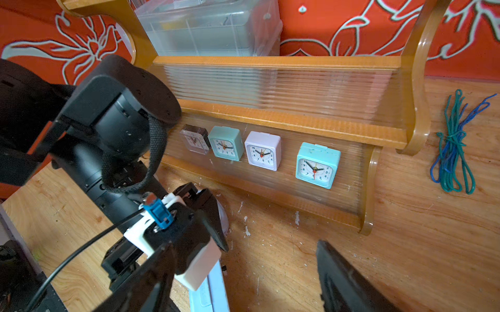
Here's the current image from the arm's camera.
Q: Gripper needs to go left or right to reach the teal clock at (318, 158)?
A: right
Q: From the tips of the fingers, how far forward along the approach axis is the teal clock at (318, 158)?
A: 6.9 in
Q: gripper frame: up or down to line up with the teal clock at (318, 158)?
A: down
